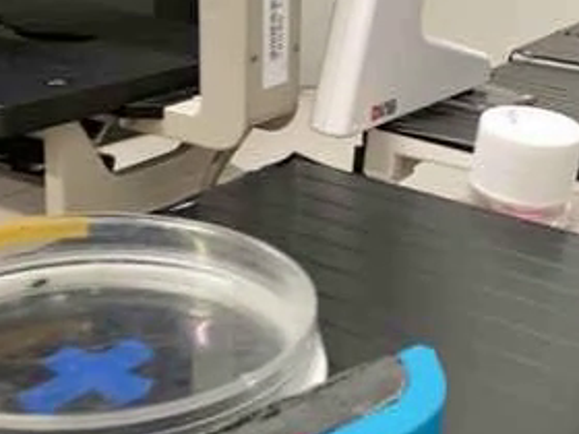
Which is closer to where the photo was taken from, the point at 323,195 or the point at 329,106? the point at 323,195
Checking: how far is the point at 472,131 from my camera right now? ~40.6 cm
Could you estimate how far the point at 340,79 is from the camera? ~37.0 cm
